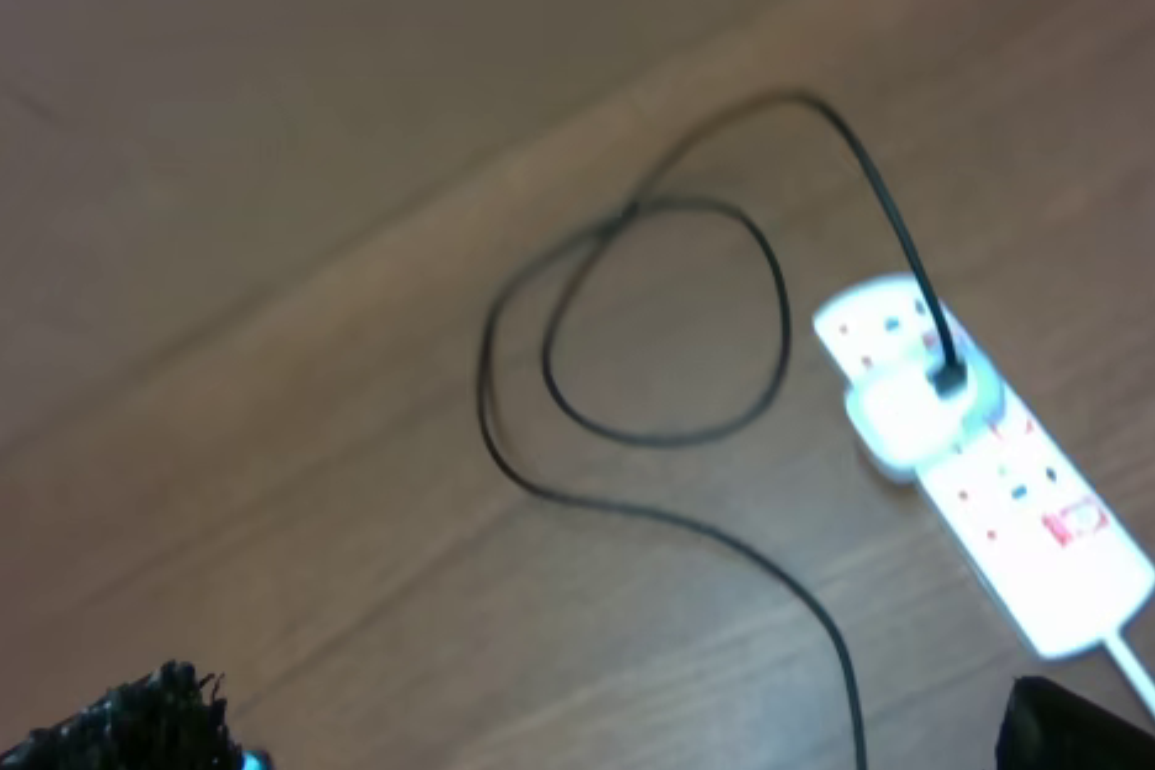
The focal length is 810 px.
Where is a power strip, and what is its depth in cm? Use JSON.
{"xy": [1057, 558], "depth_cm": 36.5}
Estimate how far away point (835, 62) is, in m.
0.532
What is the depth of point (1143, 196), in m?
0.440
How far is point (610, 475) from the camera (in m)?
0.476
